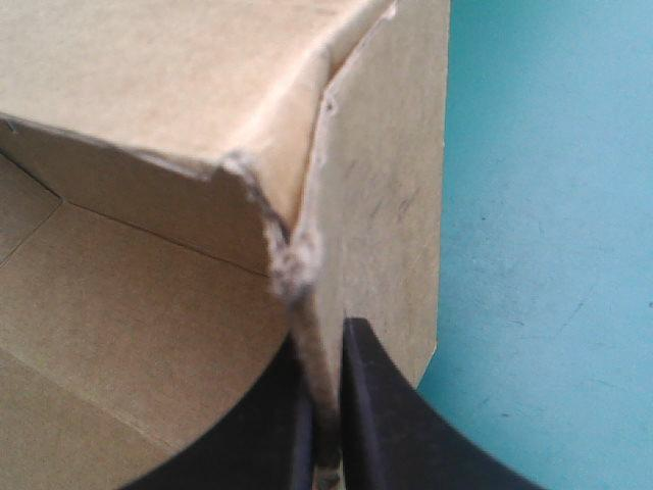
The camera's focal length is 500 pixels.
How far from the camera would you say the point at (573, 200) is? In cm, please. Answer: 33.6 cm
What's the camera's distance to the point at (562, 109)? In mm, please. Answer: 363 mm
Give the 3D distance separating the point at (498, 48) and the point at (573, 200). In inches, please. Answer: 5.6 in
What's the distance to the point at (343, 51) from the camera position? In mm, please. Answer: 94 mm
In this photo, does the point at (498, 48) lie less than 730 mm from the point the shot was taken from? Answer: yes
